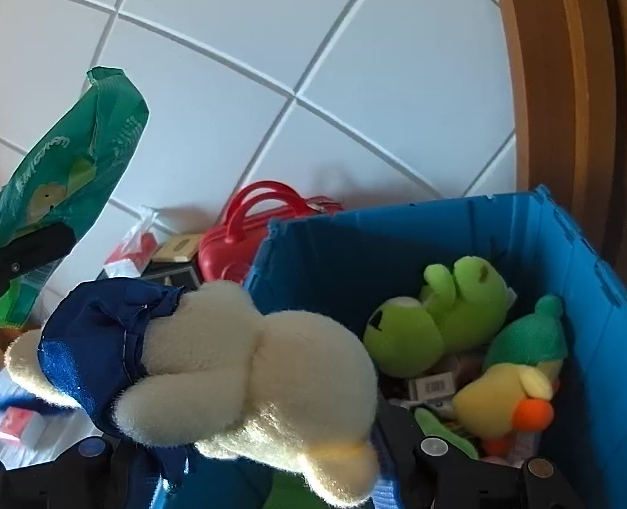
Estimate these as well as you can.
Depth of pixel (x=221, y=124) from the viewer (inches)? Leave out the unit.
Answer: 28.4
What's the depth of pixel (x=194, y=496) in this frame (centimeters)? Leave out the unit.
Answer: 22.2
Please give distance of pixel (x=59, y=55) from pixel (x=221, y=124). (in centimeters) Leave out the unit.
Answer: 42.2
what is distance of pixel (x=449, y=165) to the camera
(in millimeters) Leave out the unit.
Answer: 754
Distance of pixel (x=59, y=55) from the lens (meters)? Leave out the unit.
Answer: 0.616
